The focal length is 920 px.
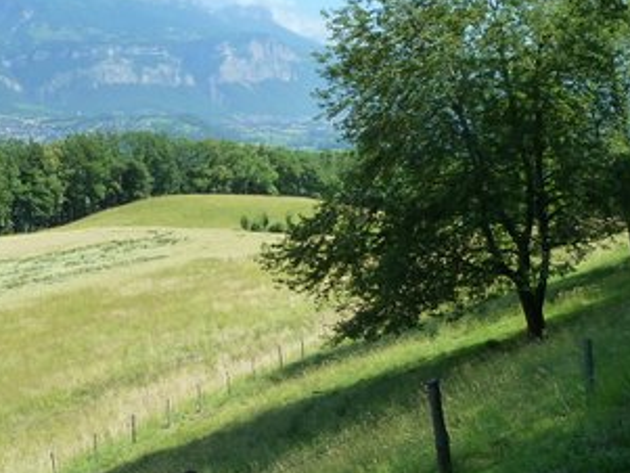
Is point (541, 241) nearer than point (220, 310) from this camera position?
Yes

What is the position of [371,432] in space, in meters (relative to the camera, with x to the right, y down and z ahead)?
(0.95, 3.43, 16.43)

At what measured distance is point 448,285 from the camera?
73.5ft

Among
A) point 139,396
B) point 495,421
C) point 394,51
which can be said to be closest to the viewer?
point 495,421

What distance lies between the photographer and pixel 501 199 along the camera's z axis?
22216 mm

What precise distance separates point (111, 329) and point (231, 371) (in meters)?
15.2

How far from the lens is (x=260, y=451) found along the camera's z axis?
2120 cm

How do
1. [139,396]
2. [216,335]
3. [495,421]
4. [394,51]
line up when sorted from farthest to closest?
[216,335] → [139,396] → [394,51] → [495,421]

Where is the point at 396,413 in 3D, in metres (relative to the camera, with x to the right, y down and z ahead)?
(1.53, 3.42, 18.18)

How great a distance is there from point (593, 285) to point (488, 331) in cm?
551

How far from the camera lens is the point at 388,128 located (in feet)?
71.0

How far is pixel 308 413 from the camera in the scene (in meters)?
23.3

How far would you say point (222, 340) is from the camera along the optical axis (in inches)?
1677

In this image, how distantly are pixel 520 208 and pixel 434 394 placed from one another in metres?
13.9

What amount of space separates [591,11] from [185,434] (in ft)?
52.0

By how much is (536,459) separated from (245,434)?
14581 millimetres

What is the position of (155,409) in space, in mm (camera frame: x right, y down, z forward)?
(-5515, 5937, 31435)

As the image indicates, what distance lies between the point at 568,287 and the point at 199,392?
13.3 metres

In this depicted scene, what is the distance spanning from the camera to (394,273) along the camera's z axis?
21.9 m

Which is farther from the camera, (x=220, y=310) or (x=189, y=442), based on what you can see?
(x=220, y=310)

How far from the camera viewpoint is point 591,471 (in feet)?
29.3

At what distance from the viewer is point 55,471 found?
26014 millimetres

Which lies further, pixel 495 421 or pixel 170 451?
pixel 170 451
